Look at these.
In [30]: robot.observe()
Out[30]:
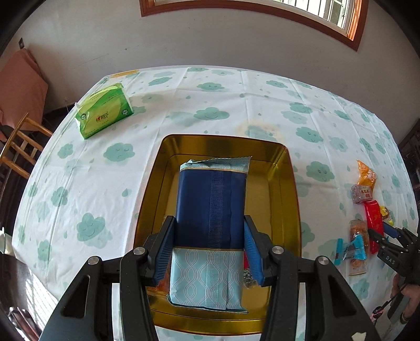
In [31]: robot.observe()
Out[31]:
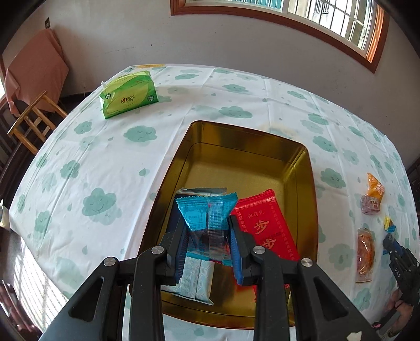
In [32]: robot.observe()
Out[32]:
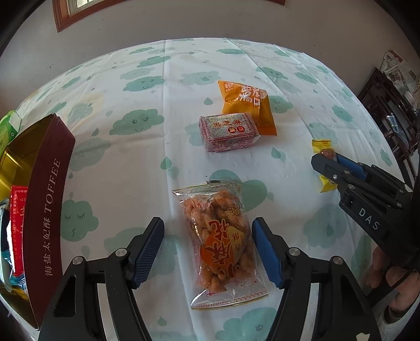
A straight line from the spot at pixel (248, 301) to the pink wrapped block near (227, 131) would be 142 mm long.
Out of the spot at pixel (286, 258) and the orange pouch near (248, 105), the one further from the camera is the orange pouch near (248, 105).
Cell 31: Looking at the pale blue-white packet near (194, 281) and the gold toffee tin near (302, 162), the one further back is the gold toffee tin.
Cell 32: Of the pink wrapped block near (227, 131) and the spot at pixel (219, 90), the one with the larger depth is the spot at pixel (219, 90).
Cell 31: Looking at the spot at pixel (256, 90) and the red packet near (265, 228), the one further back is the spot at pixel (256, 90).
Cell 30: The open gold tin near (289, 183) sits 191 mm from the camera.
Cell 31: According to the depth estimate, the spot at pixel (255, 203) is 158 mm from the camera.
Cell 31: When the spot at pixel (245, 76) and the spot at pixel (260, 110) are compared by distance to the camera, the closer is the spot at pixel (260, 110).
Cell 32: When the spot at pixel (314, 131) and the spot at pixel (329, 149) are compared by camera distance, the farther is the spot at pixel (314, 131).
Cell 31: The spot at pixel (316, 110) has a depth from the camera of 362 mm.
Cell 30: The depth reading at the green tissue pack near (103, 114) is 273 mm.
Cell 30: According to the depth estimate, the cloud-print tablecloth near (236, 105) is 327 mm from the camera.
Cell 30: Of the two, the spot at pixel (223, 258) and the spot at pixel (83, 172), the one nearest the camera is the spot at pixel (223, 258).
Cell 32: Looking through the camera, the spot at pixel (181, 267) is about 109 mm away.
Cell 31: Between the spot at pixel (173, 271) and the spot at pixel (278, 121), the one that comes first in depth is the spot at pixel (173, 271).
